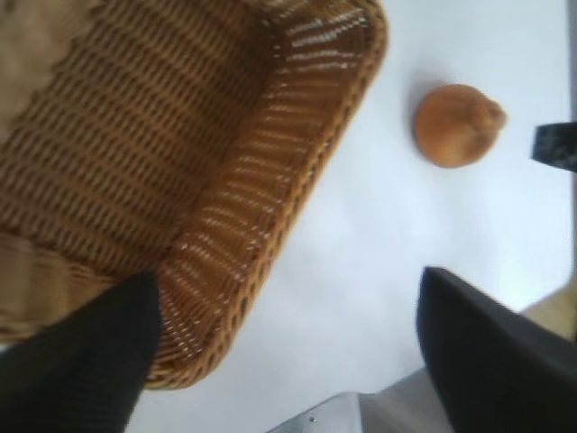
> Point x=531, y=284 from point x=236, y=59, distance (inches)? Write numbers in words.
twenty-one inches
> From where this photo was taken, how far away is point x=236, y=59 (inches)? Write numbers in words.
fourteen inches
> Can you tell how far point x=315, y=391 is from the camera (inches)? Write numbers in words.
nineteen inches
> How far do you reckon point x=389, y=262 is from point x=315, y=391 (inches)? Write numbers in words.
six inches
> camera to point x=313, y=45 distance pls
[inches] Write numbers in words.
fourteen inches
